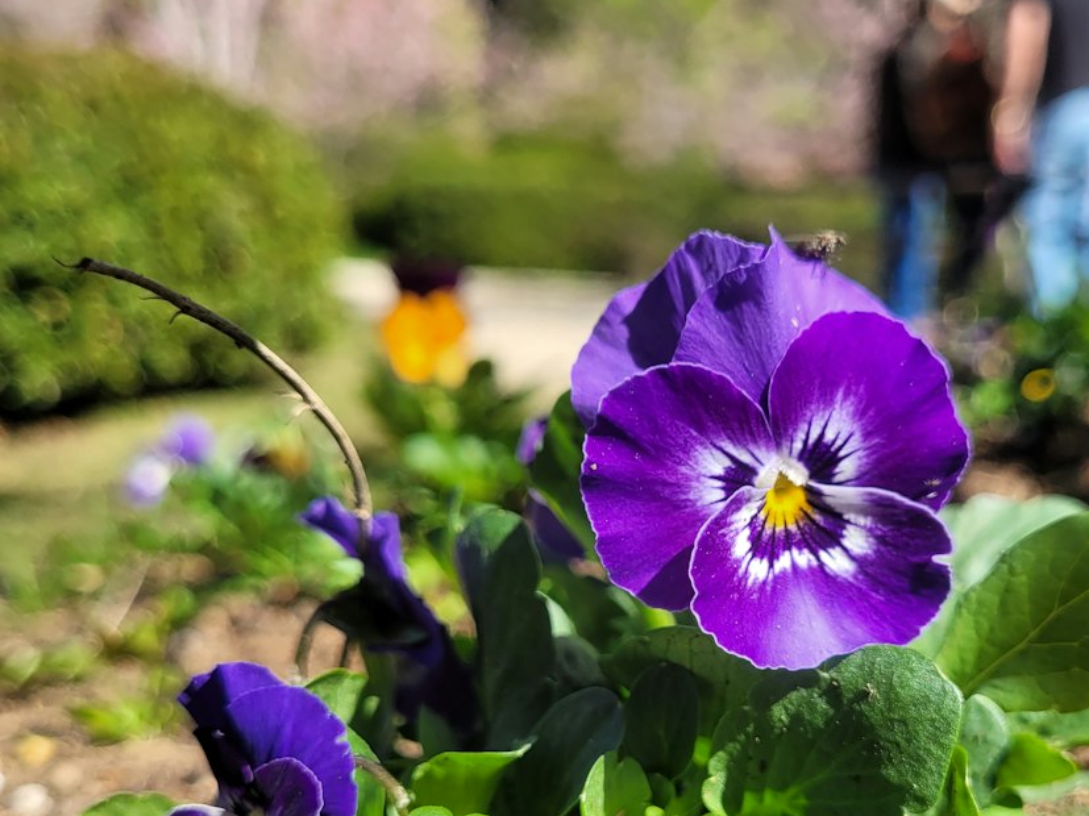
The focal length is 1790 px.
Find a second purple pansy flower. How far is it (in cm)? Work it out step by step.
Position in the image: (769, 453)
Endpoints: (661, 274), (889, 642)
Span in the image = sqrt((889 - 661)^2 + (642 - 274)^2) = 433 px
Physical span: about 6.1 cm
Depth = focal length * physical span / span in the image = 1790 * 6.1 / 433 = 25.2 cm
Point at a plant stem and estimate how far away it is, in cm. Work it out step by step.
Position in the image: (257, 350)
Endpoints: (84, 258), (369, 487)
Span in the image = sqrt((369 - 84)^2 + (487 - 258)^2) = 366 px
Physical span: about 5.2 cm
Depth = focal length * physical span / span in the image = 1790 * 5.2 / 366 = 25.4 cm
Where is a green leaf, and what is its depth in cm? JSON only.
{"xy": [1084, 608], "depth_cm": 27.4}
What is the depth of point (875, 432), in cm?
25.0
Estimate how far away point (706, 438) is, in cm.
24.8
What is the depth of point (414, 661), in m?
0.286
